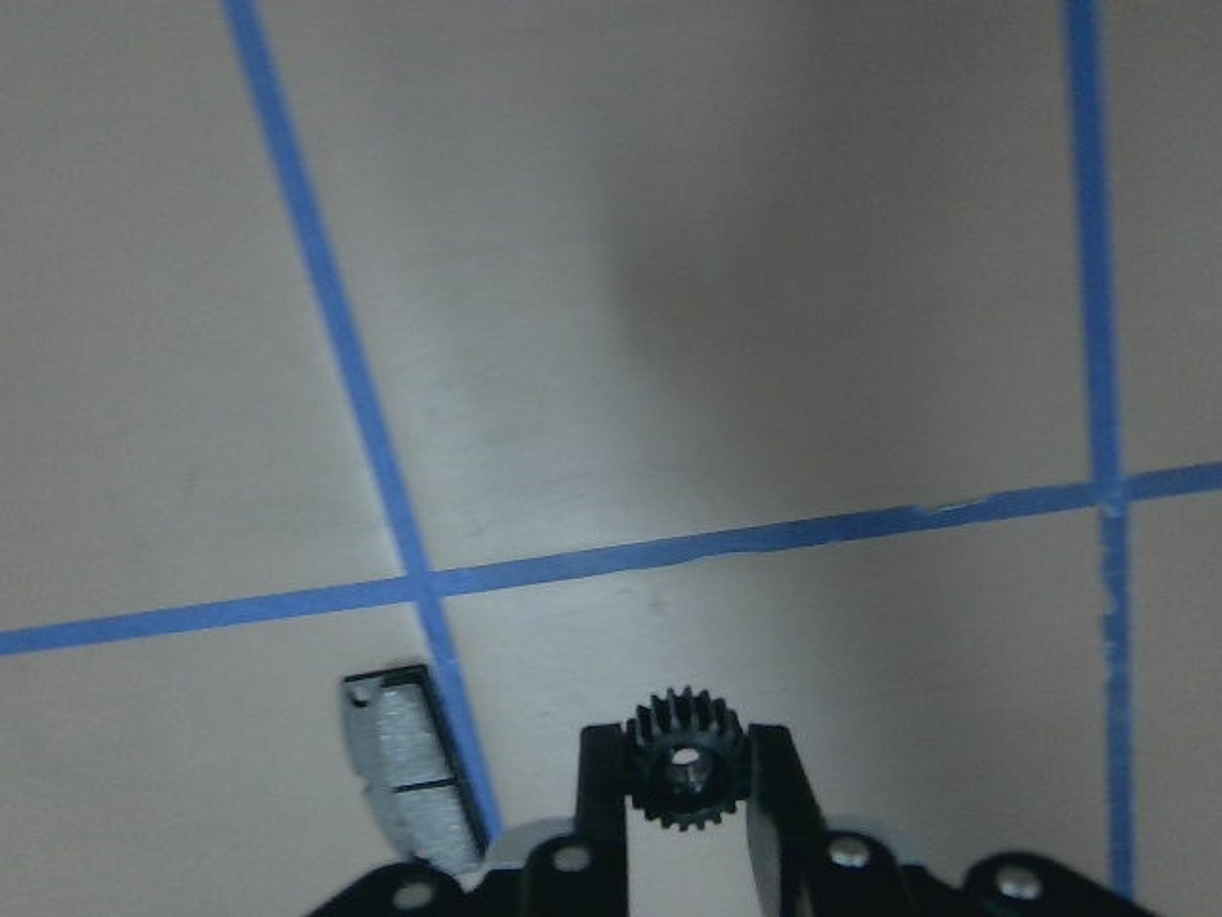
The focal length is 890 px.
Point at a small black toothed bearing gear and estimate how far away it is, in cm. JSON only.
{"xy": [690, 759], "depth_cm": 15.0}
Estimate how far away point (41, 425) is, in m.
0.304
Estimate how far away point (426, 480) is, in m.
0.306
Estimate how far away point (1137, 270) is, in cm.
27.7
